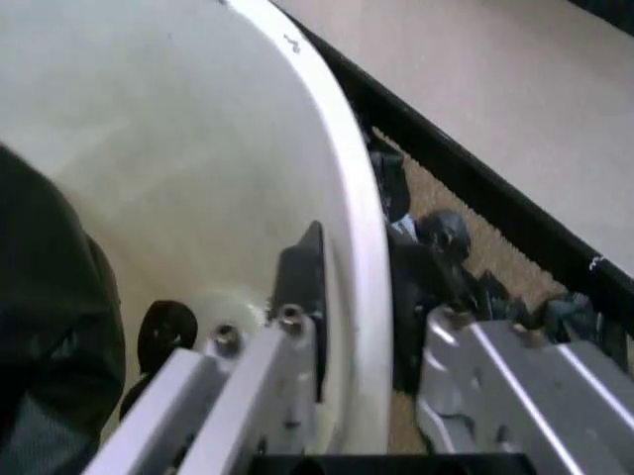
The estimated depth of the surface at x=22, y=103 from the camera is 19.2 cm.
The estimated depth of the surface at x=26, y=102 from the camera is 19.2 cm.
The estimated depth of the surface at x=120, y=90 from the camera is 17.1 cm.
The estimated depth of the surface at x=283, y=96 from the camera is 12.8 cm.
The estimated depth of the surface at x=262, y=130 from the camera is 14.9 cm.
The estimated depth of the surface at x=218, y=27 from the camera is 13.3 cm.
